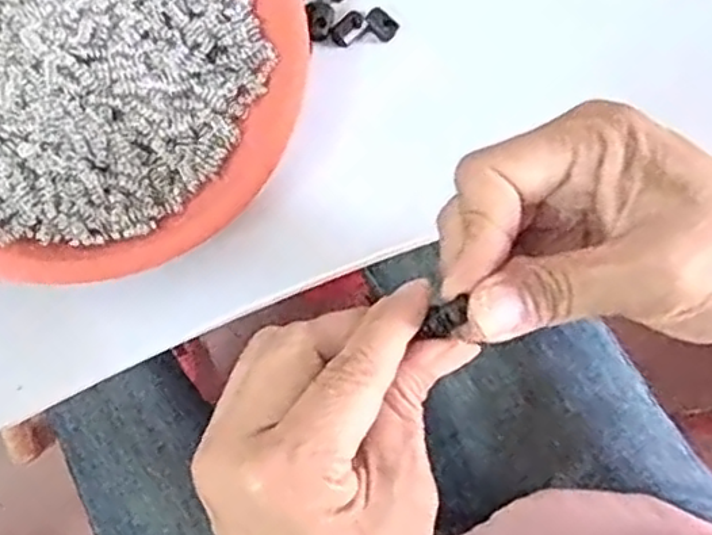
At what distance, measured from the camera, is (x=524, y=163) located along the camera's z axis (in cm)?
26.5

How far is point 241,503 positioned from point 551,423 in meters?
0.288

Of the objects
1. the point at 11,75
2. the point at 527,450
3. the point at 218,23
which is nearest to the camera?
the point at 11,75

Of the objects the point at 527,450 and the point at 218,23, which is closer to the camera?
the point at 218,23

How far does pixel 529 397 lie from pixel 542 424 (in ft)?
0.052

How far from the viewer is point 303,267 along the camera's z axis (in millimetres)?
352

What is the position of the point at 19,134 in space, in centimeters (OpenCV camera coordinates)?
(-13.3, -5.3, 29.6)

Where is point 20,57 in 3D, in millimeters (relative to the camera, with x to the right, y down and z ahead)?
(-134, -85, 300)

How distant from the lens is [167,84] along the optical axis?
0.324 meters

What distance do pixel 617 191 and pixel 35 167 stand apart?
206 millimetres

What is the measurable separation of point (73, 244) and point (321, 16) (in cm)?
15.2

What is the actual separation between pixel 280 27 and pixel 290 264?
10.1cm

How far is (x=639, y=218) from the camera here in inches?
10.35

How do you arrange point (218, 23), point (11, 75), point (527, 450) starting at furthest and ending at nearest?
point (527, 450), point (218, 23), point (11, 75)

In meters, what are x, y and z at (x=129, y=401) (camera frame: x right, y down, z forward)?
(-0.145, 0.086, 0.490)

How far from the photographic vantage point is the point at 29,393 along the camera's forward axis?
0.304 m

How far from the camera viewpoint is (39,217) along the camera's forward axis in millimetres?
295

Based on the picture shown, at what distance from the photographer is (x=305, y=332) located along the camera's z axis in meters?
0.251

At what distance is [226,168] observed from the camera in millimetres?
324

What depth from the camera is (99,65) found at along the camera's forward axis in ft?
1.025

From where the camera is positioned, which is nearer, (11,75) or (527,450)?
(11,75)

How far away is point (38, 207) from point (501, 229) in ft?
0.561
